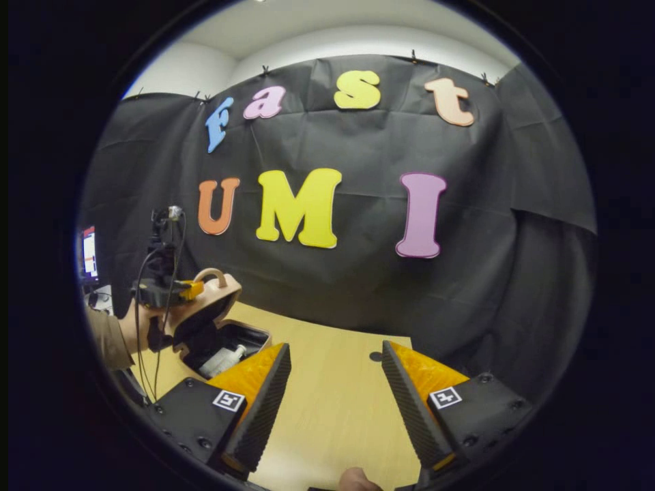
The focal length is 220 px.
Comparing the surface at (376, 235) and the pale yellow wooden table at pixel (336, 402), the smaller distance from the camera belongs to the pale yellow wooden table at pixel (336, 402).
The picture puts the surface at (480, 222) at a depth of 69.3cm.
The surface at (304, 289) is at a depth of 88.7cm.
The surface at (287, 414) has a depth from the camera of 40.5cm.
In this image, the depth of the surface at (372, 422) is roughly 38.1cm.
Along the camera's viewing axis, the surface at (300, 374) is 58.3cm out.
